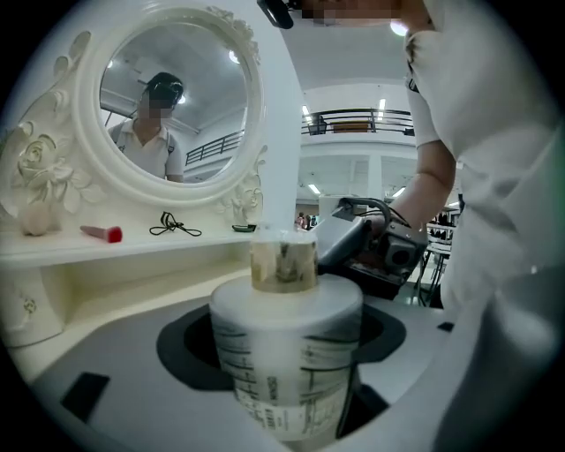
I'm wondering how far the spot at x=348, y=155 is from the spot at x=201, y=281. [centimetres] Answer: 328.6
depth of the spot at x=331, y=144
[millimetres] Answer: 2663
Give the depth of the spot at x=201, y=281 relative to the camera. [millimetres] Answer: 223
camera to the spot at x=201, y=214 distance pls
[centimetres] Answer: 29.5
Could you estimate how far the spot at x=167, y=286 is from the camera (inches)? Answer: 6.8
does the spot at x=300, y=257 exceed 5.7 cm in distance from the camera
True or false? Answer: true
